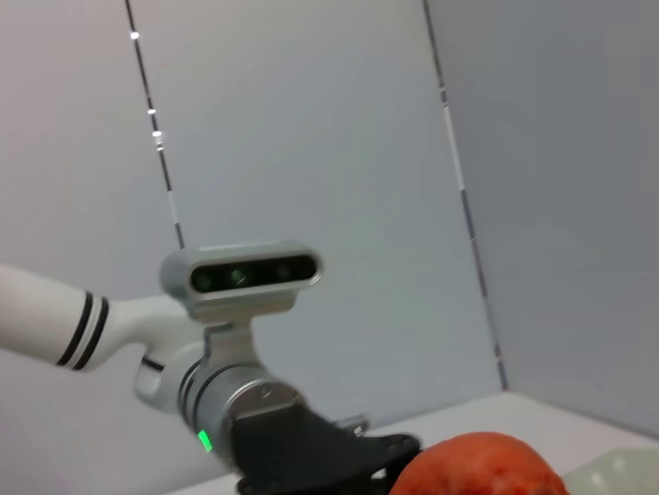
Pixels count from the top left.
Am I right that the spot at pixel (594, 445) is closer to the camera than the spot at pixel (351, 285), or not?
[A] Yes
[B] No

[A] Yes

Does the camera see the spot at pixel (252, 196) from a shorter distance than the spot at pixel (592, 35)?
[A] No
[B] Yes

[A] No

the spot at pixel (150, 20) further than 1.6 m from cam
[A] No
[B] Yes

[A] No

How far does the camera sit from the spot at pixel (443, 84)?
[A] 0.248 m
[B] 0.913 m
[C] 1.751 m
[D] 0.476 m

[B] 0.913 m

What's the spatial distance between the spot at pixel (592, 35) and the spot at pixel (351, 285)?
[A] 0.430 m
[B] 0.677 m

[A] 0.430 m

distance from camera to the spot at pixel (369, 65)?
[A] 0.894 m
[B] 1.593 m

[A] 0.894 m

Say how far the spot at pixel (150, 20) is from the spot at pixel (252, 196).
[A] 0.256 m
[B] 0.540 m

[A] 0.256 m

